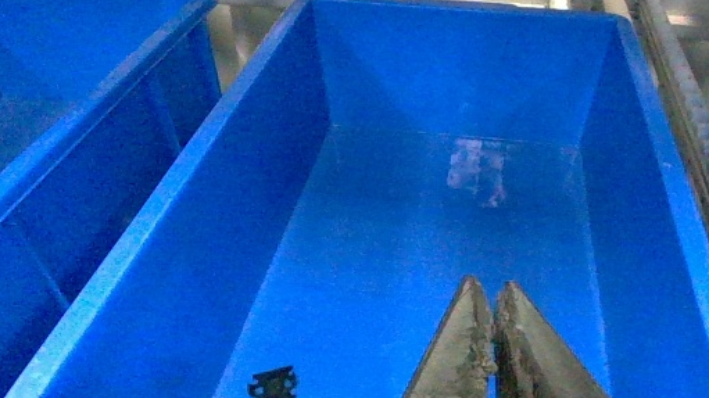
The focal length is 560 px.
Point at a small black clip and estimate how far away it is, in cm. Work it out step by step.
Pixel: (274, 386)
Edge pixels: (248, 395), (297, 380)
Apparent span = sqrt((297 - 248)^2 + (395 - 380)^2) = 51 px
Physical span: about 3.8 cm
Depth = focal length * physical span / apparent span = 560 * 3.8 / 51 = 41.7 cm
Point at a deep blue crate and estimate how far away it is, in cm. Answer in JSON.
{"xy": [163, 251], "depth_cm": 34.9}
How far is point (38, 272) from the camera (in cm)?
38.2
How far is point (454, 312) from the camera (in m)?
0.09
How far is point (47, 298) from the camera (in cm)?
39.0
